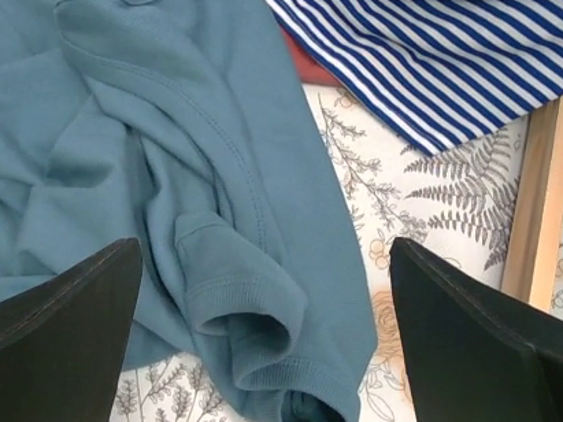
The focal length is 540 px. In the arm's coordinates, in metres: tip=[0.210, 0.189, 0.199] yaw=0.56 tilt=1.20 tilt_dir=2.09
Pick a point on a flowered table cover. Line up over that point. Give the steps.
Flowered table cover: at (433, 191)
Spot straight below the gripper: (247, 299)
Error right in the image ≈ 0.126 m
Error up in the image ≈ 0.080 m
Image right, in the arm's axes = (cos(yaw), sin(yaw)) = (cos(0.56), sin(0.56)) = (0.847, 0.531)
Image up, in the arm's axes = (-sin(yaw), cos(yaw)) = (-0.531, 0.847)
Move = error right * image right + error up * image up = 0.126 * (0.847, 0.531) + 0.080 * (-0.531, 0.847) = (0.064, 0.135) m
Target = tip + move = (0.210, 0.189) + (0.064, 0.135) = (0.274, 0.324) m
Distance to move = sqrt(0.064^2 + 0.135^2) = 0.149 m
Lined up already (within 0.02 m)? 0.149 >= 0.02, so no
